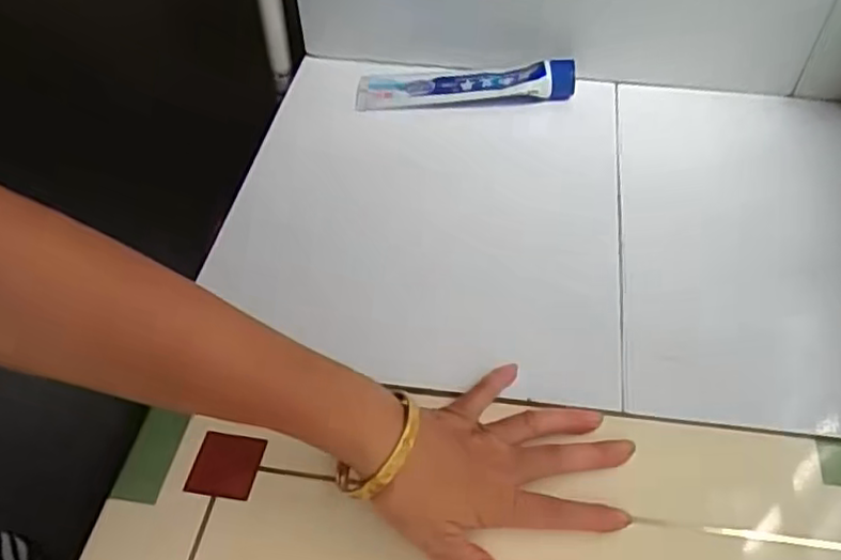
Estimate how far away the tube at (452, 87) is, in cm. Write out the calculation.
Endpoints: (357, 90), (577, 79)
Actual size ≈ 19.6 cm
Apparent size = sqrt((577 - 357)^2 + (90 - 79)^2) = 220 px
Focal length ≈ 710 px
Distance = focal length * actual size / apparent size = 710 * 19.6 / 220 = 63.3 cm
